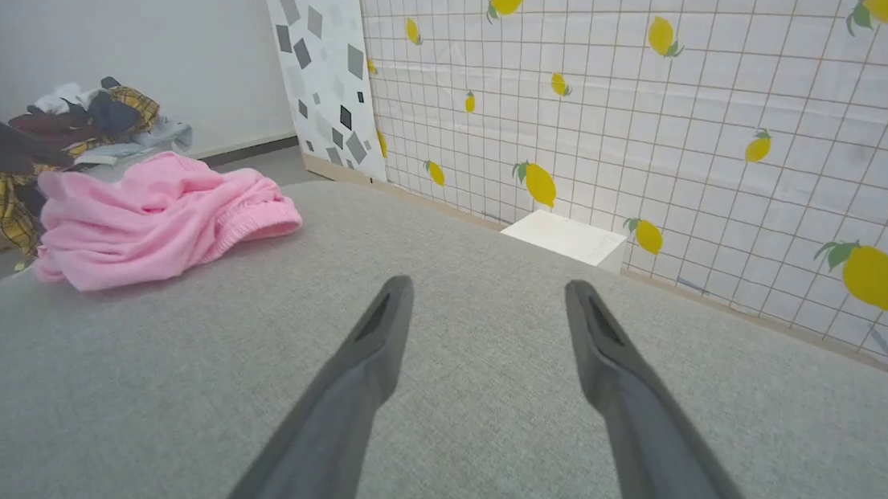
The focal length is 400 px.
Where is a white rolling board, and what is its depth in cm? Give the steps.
Pixel: (587, 243)
Opposite edges: (519, 220), (622, 255)
Apparent size = √((622 − 519)² + (255 − 220)²) = 109 px
Actual size ≈ 22.9 cm
Depth = focal length × actual size / apparent size = 400 × 22.9 / 109 = 84.0 cm
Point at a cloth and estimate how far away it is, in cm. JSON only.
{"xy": [151, 225], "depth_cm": 28.8}
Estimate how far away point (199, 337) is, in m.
0.241
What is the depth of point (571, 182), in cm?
84.3
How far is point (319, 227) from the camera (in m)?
0.378
